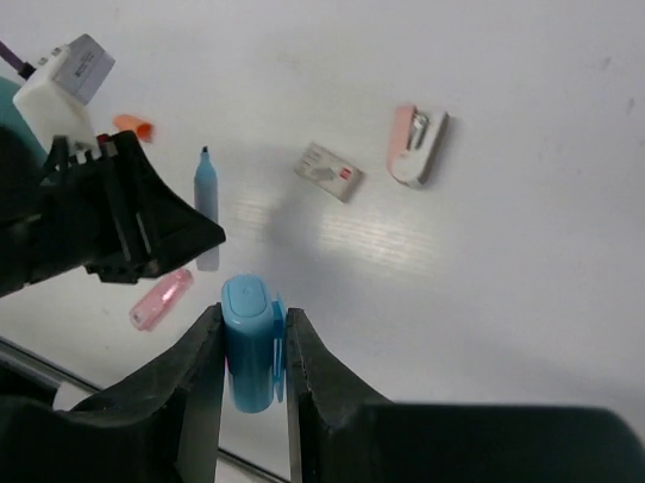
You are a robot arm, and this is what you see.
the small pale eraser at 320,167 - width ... 29 mm
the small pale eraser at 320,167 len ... 56 mm
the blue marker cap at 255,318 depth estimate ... 126 mm
